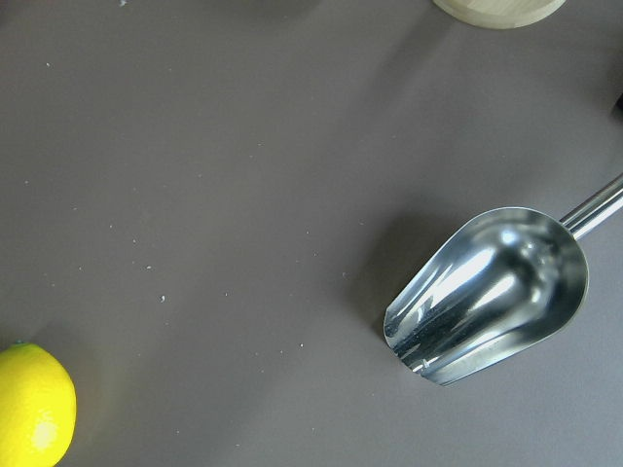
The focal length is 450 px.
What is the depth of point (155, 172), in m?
0.364
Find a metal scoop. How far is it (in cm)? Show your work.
Location: (504, 282)
Opposite edges: (483, 214), (544, 338)
Apparent size = √((544 - 483)² + (338 - 214)²) = 138 px
Physical size ≈ 9.7 cm
Distance = focal length × physical size / apparent size = 450 × 9.7 / 138 = 31.6 cm
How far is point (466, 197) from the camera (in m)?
0.364
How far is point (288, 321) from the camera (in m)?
0.348
